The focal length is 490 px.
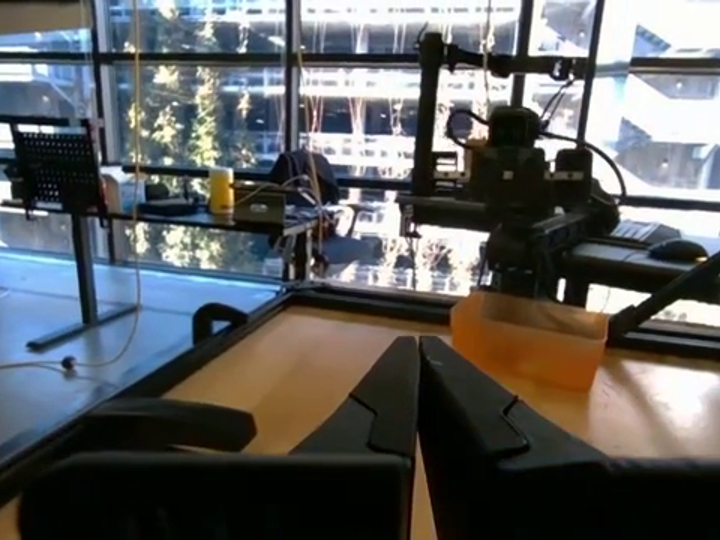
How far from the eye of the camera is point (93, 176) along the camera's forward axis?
2.239 m

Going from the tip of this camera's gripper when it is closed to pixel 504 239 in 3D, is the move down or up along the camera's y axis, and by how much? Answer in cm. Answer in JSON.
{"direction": "up", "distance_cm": 6.5}

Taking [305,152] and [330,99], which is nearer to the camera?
[305,152]

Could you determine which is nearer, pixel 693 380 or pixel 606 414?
pixel 606 414

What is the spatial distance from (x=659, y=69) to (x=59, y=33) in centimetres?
411.9

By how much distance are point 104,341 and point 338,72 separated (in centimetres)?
214.5

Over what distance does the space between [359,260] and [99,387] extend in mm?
1628

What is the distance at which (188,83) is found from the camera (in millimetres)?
3376

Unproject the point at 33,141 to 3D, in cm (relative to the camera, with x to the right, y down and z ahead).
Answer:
(-149.4, -58.7, 226.0)

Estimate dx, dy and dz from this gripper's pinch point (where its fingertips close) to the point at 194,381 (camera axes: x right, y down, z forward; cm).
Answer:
(-19.7, 10.4, 43.4)

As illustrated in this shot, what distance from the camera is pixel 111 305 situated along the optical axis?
332.9 centimetres

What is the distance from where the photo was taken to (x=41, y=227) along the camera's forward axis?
4012 mm

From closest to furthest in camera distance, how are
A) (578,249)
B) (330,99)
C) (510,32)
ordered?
1. (578,249)
2. (510,32)
3. (330,99)

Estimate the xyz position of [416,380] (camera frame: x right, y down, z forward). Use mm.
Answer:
(9, 18, 80)

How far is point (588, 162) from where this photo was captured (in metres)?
0.555

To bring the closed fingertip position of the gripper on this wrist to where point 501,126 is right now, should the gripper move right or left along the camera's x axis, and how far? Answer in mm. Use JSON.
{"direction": "right", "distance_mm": 162}

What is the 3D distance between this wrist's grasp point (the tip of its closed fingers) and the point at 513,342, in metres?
0.513

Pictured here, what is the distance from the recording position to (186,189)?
2637 millimetres

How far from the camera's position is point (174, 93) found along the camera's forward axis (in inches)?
135.03

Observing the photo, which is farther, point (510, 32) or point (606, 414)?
point (510, 32)

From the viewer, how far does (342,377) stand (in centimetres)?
57.2

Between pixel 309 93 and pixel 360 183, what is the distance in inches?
26.51

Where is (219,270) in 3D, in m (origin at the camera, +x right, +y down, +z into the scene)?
(-1.022, 0.007, 3.586)

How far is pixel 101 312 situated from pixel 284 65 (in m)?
2.007

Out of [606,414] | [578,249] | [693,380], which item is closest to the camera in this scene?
[606,414]

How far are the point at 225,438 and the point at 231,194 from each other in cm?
202.0

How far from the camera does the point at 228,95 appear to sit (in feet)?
10.865
